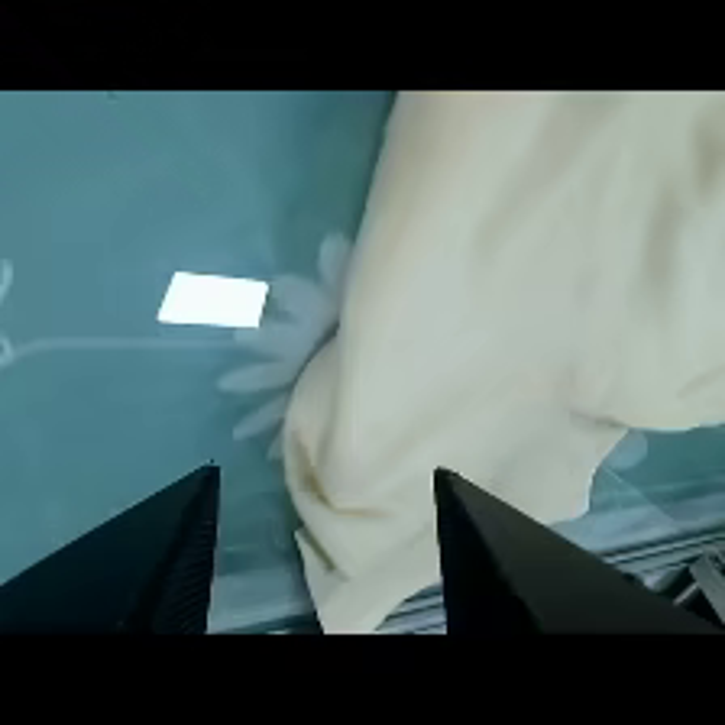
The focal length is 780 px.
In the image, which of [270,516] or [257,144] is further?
[270,516]

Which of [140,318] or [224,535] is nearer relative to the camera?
[140,318]

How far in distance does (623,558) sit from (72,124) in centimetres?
52.9

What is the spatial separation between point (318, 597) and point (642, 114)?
0.833 feet

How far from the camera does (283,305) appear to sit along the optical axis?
0.248 meters

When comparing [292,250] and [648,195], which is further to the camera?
[648,195]

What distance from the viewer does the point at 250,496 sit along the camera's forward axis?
0.310 meters

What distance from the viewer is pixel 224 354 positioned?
0.820ft

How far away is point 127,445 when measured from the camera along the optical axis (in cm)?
25.7

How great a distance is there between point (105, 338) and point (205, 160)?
0.060 meters

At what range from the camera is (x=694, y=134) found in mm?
294

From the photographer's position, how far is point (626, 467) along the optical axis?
1.542ft

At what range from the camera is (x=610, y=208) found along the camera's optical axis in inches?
11.74

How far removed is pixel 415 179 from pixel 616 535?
393mm

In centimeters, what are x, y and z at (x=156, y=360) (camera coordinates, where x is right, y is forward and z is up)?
(-5.5, 23.9, 0.4)

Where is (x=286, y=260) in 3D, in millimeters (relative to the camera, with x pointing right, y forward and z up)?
(-16, 236, 35)

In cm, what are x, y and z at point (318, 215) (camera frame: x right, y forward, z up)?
(-0.6, 23.1, 4.8)

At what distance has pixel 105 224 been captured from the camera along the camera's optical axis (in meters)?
0.201

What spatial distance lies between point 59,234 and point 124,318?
0.034 meters

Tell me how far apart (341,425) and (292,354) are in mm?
39

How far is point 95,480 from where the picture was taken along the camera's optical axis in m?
0.261
